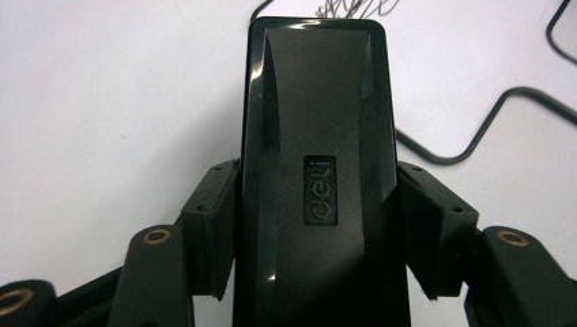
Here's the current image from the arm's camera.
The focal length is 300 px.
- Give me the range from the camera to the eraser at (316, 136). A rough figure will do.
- Approx. 8 centimeters
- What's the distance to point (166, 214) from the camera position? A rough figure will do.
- Approx. 16 centimeters
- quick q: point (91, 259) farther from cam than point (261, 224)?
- Yes
